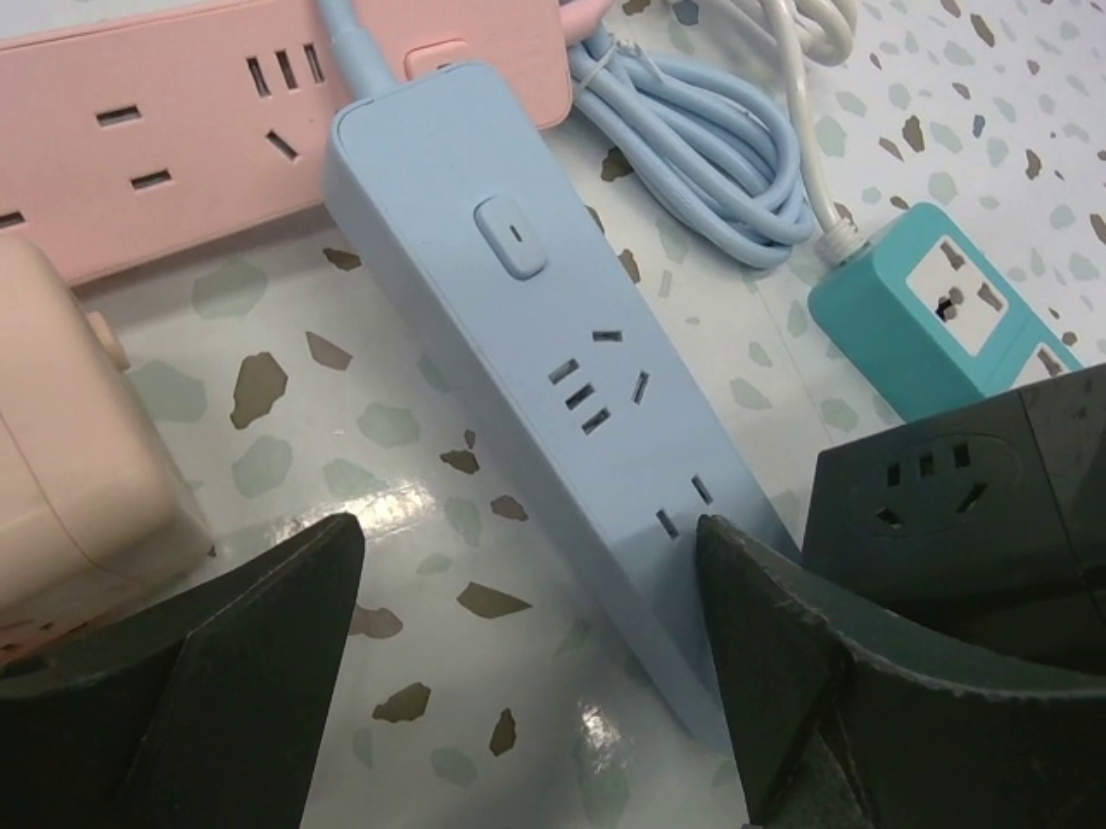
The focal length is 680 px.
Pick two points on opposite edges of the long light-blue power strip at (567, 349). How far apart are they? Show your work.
Real size ≈ 4.6 cm
Edge pixels: (470, 414), (643, 300)
Size in pixels = √((643 − 470)² + (414 − 300)²) = 207 px
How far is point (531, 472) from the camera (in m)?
0.14
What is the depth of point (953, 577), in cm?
10.5
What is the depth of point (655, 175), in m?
0.22
